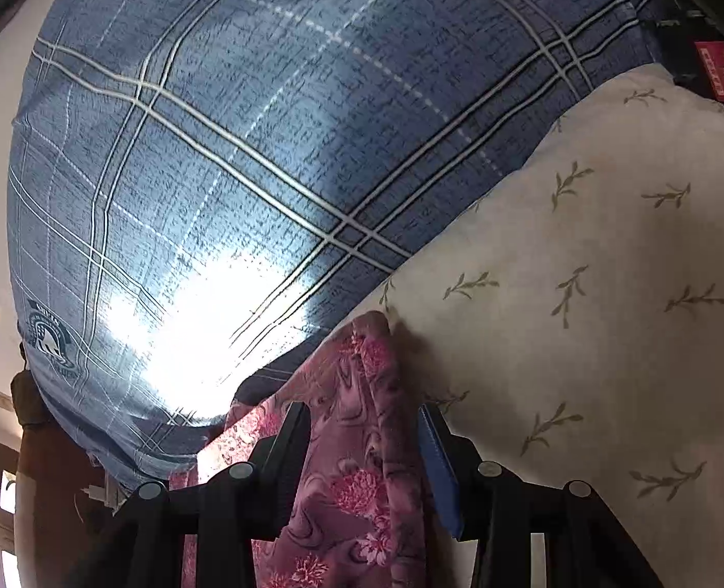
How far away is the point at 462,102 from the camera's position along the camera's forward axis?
0.404ft

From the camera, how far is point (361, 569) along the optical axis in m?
0.09

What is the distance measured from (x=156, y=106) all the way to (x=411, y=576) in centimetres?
26.3

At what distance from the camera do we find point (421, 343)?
0.498 feet

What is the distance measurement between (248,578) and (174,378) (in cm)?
28.6

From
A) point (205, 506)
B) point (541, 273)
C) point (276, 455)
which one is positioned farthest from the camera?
point (541, 273)

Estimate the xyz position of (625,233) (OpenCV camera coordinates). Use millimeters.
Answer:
(89, -23, 79)

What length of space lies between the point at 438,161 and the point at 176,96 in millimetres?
147

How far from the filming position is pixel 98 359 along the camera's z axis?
0.911ft

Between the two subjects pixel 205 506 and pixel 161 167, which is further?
pixel 161 167

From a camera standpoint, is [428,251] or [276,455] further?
[428,251]

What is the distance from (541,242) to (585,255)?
0.02 metres

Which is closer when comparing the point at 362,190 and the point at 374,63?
the point at 374,63

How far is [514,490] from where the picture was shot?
0.06 meters

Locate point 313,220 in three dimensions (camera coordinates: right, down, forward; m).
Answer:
(-0.025, -0.039, 0.162)

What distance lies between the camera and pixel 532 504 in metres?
0.06

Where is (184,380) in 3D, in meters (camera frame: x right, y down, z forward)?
(-0.176, 0.082, 0.270)

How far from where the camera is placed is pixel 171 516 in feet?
0.18

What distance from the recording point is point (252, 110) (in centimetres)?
13.3

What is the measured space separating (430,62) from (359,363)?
0.15 meters

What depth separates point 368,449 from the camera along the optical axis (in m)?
0.13

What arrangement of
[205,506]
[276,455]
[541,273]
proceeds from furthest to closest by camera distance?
1. [541,273]
2. [276,455]
3. [205,506]

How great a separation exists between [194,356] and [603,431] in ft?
0.94
